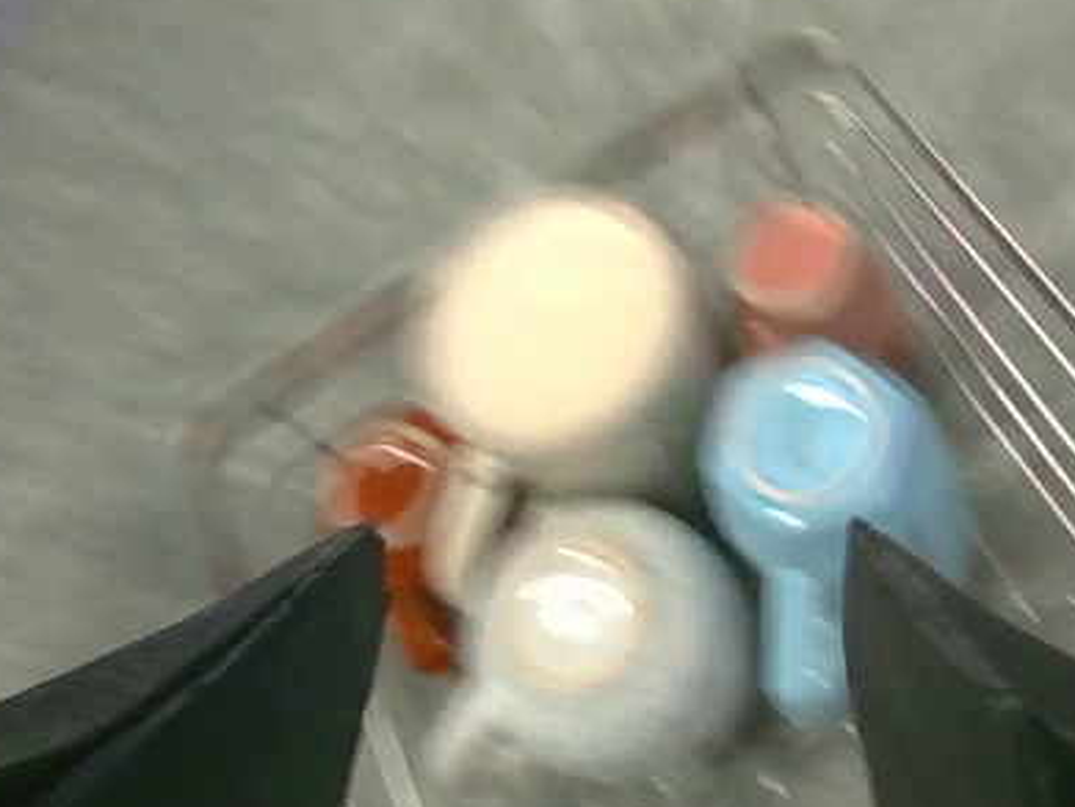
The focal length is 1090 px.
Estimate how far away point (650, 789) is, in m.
0.445
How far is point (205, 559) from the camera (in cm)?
55.6
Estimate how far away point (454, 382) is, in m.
0.383
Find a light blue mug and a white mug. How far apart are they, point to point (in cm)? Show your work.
Light blue mug: pixel (819, 443), depth ≈ 33.0 cm
White mug: pixel (609, 637), depth ≈ 35.1 cm
Gap in the image plane ≈ 9.0 cm
Depth gap = 35.1 - 33.0 = 2.1 cm
Distance = √(gap in the image plane² + depth gap²) = √(9.0² + 2.1²) = 9.2 cm
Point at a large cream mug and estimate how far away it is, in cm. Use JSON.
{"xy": [565, 333], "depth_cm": 37.5}
